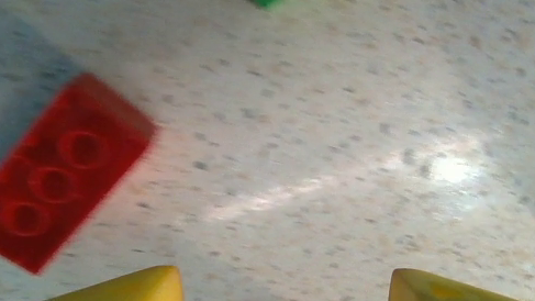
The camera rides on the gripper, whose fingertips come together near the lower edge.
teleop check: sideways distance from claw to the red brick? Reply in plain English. 7.4 centimetres left, approximately.
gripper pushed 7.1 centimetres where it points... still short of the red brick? No.
